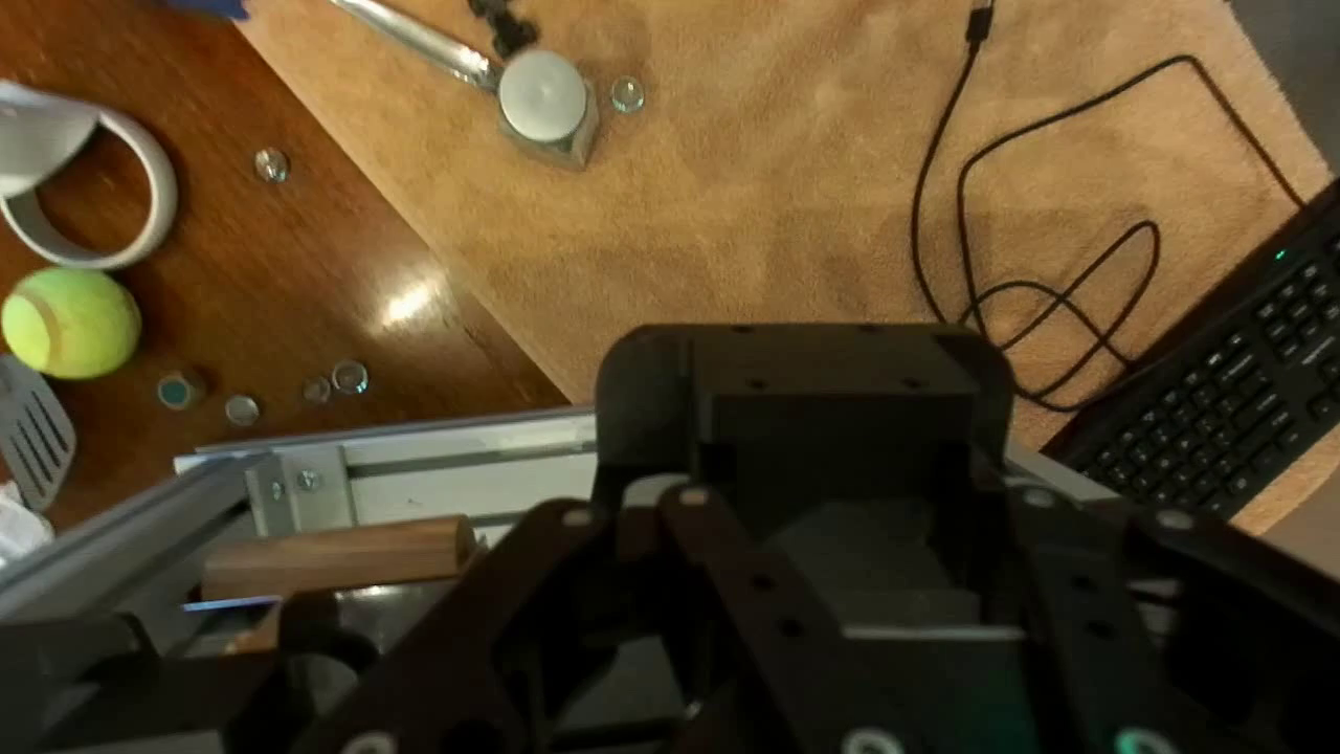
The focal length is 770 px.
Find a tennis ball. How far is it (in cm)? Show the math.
Position in the image: (71, 322)
Opposite edges: (71, 269), (71, 380)
Size in the image = 380 - 269 = 111 px
True size ~ 6.3 cm
Depth = focal length * true size / size in the image = 770 * 6.3 / 111 = 43.7 cm
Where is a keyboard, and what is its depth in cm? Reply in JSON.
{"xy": [1236, 389], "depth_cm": 52.4}
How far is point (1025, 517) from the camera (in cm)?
11.9
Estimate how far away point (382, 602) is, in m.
0.25
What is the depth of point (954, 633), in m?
0.10
